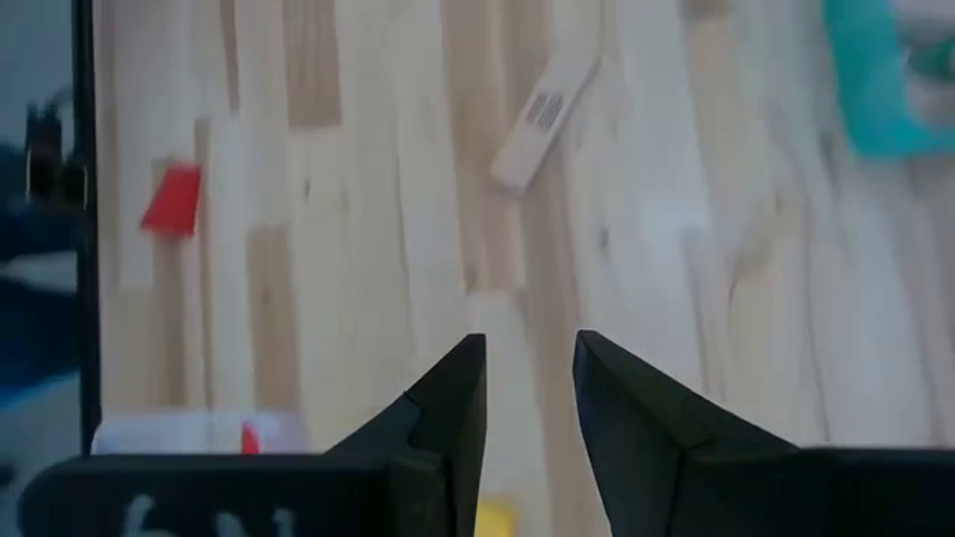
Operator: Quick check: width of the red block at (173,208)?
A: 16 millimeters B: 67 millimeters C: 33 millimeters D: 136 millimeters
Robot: C
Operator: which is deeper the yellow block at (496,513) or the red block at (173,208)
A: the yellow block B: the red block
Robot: B
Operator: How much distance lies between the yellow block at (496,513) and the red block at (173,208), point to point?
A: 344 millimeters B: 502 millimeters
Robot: A
